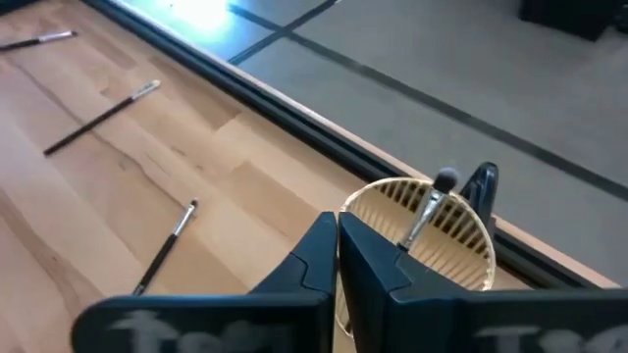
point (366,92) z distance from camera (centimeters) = 163.1
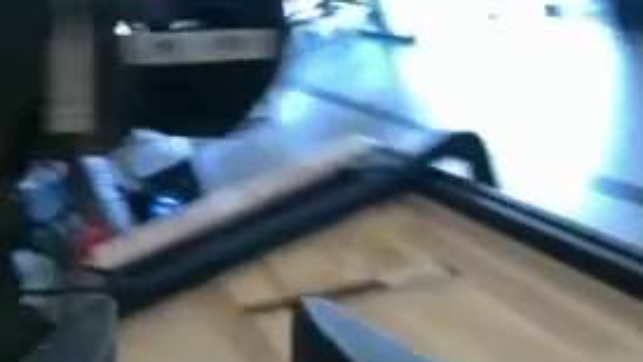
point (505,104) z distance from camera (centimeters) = 334.8
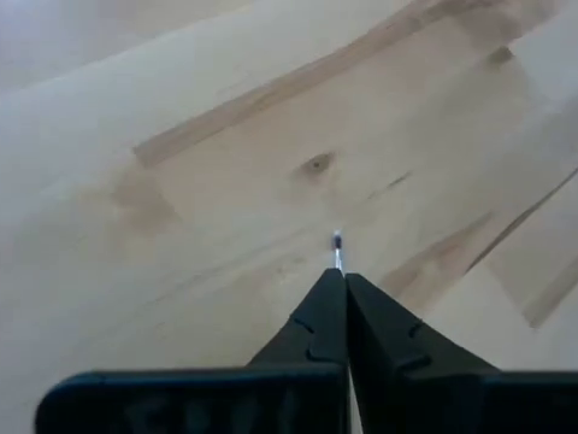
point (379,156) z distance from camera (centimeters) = 19.0
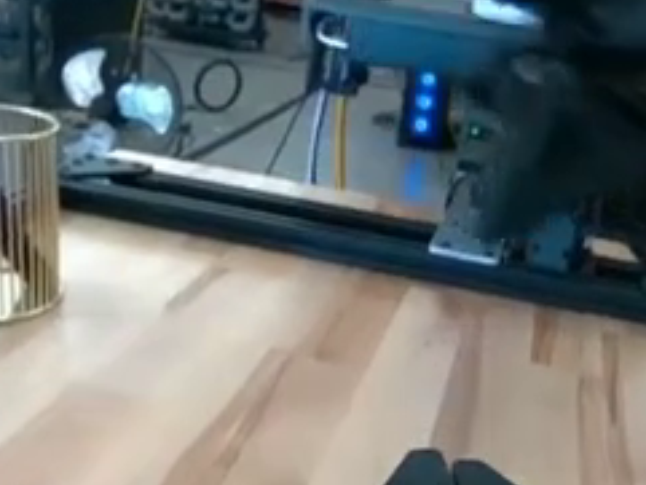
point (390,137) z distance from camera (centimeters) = 357.9
